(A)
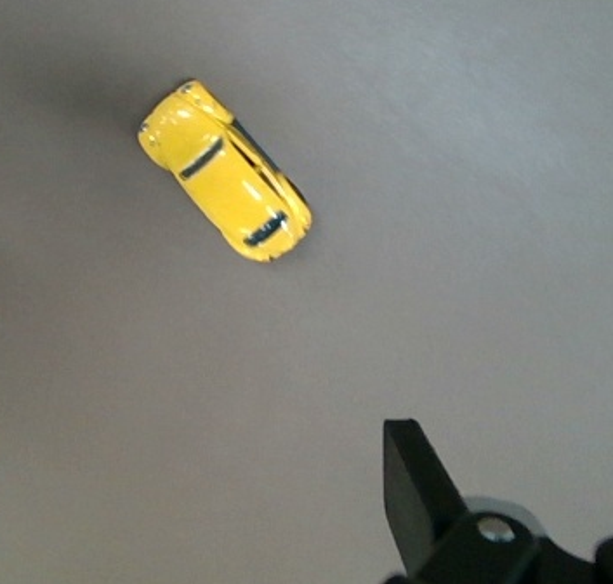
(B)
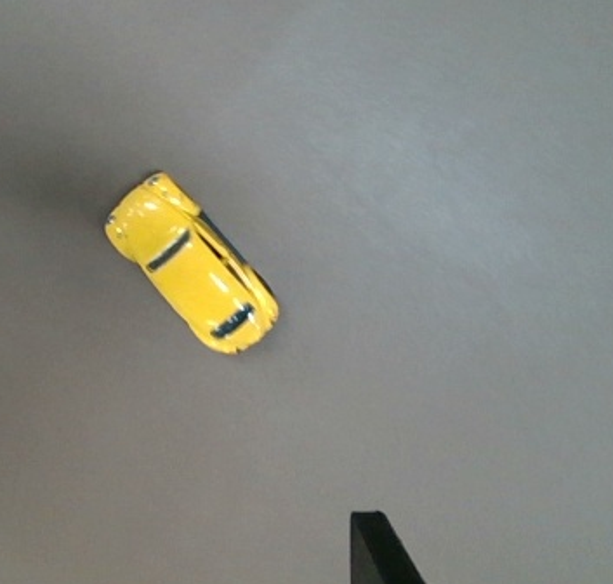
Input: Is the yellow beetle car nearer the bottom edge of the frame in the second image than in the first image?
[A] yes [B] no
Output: [A] yes
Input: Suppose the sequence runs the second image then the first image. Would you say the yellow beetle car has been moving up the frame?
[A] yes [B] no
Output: [A] yes
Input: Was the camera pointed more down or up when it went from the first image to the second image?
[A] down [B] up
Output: [B] up
